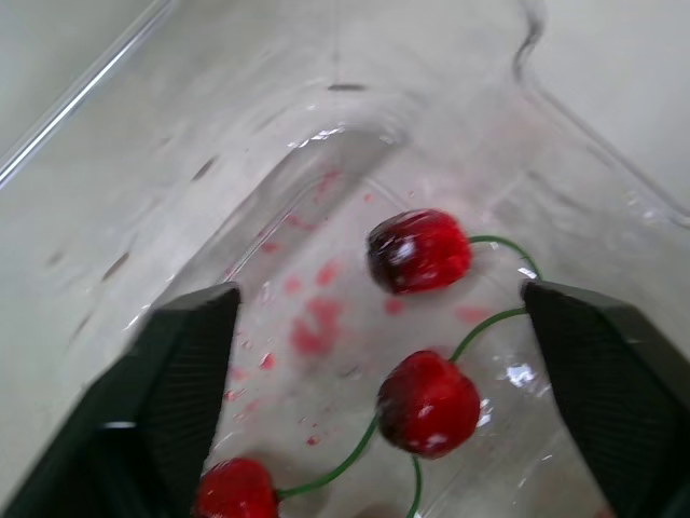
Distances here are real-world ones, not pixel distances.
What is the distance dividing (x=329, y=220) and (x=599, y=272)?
0.090 meters

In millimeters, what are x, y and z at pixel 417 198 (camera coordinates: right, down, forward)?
(23, -20, 141)

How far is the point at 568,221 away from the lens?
138 mm

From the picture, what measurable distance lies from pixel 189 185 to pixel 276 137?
3.3 cm

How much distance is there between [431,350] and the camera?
0.137 m

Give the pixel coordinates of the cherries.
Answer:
(418, 250)

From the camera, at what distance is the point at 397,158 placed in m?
0.141

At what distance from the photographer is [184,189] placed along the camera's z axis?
0.461 feet

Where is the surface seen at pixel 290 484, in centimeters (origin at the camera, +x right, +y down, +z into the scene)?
(-1.8, 7.2, 13.5)

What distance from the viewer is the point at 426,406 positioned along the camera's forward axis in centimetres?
11.8

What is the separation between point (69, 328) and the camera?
13.6cm

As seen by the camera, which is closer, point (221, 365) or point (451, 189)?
point (221, 365)

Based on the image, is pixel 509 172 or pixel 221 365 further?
pixel 509 172

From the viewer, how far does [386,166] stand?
0.465 ft

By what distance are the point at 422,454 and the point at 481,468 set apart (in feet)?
0.083

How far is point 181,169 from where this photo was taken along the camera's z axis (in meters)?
0.141

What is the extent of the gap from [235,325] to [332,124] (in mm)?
79
